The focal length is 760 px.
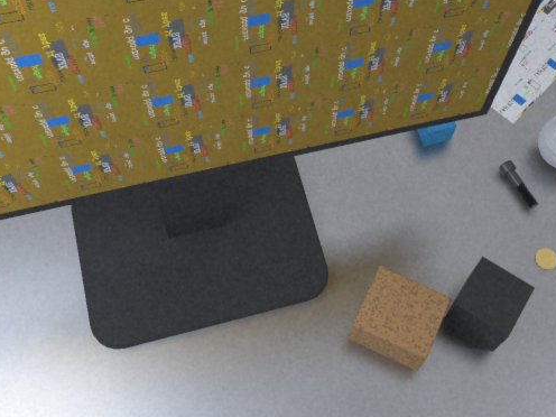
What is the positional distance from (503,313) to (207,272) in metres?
0.272

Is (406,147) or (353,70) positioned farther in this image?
(406,147)

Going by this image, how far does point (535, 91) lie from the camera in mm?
818

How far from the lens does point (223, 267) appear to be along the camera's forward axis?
0.721 metres

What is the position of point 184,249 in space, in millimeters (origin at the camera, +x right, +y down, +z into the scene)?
(-87, 38, 728)

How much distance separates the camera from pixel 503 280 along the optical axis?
670 mm

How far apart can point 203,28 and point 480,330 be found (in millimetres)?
384

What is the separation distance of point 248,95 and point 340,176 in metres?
0.265

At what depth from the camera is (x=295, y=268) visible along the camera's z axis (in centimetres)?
72.1

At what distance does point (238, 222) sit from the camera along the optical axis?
2.428 ft

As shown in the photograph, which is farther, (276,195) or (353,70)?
(276,195)

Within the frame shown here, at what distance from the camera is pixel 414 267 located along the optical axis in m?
0.732

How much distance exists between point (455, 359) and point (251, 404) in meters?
0.190

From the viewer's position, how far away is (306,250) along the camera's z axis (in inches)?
28.67

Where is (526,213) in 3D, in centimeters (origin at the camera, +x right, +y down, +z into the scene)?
(25.3, 0.5, 75.7)

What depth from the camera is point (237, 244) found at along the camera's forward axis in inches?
28.76
